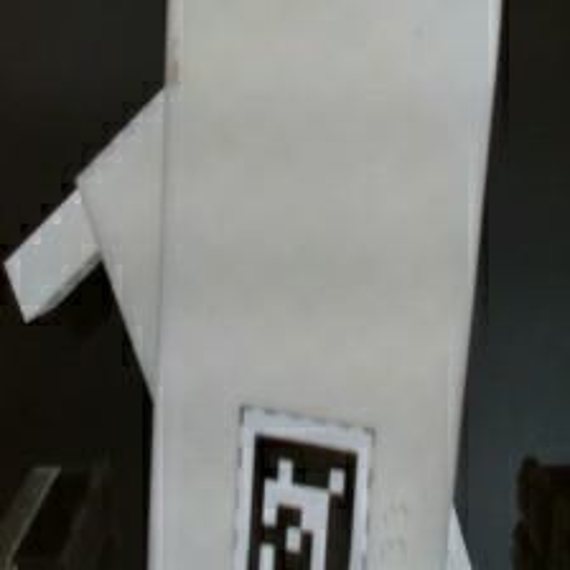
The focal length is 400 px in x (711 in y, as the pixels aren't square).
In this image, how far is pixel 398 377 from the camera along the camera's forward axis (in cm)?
7.4

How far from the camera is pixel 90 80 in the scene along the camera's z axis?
0.23m

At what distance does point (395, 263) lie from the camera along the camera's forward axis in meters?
0.07

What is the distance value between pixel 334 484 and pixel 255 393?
18 mm

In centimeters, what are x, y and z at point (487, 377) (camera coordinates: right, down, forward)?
(12.3, 3.4, 25.1)

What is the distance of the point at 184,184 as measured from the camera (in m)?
0.07

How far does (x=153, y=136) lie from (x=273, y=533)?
0.200 feet

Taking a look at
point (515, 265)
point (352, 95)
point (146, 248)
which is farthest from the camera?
point (515, 265)

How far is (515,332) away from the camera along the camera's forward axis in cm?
24.8

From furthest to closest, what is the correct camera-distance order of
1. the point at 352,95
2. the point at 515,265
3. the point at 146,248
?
1. the point at 515,265
2. the point at 146,248
3. the point at 352,95

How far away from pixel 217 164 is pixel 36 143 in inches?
8.57

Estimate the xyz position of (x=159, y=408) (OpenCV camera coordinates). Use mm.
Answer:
(-24, 13, 73)

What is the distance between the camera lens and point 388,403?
0.243ft

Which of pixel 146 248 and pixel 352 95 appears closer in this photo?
pixel 352 95

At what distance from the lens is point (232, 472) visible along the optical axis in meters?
0.07

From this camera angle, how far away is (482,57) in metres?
0.07

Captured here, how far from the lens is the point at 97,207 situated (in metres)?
0.10

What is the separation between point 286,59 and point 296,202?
1.4 centimetres

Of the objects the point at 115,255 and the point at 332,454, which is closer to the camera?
the point at 332,454

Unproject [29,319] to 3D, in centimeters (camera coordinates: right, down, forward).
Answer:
(-13.6, 1.1, 21.2)
